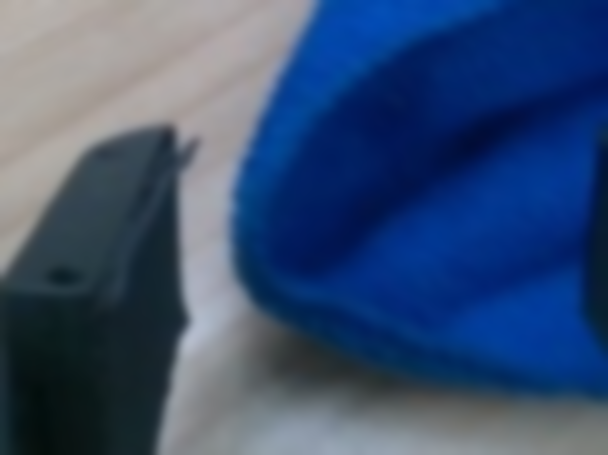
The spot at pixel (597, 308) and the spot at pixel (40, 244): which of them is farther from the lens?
The spot at pixel (597, 308)
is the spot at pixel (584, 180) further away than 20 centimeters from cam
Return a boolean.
False
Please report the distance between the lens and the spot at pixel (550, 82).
About 12.7 centimeters
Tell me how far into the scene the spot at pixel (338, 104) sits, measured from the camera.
About 10.5 centimeters
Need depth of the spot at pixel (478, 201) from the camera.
About 12.0 centimeters
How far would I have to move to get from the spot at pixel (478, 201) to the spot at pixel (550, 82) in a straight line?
About 2.2 centimeters
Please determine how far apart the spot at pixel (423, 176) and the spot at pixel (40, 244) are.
About 6.0 centimeters
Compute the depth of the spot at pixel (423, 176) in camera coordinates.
About 12.3 centimeters
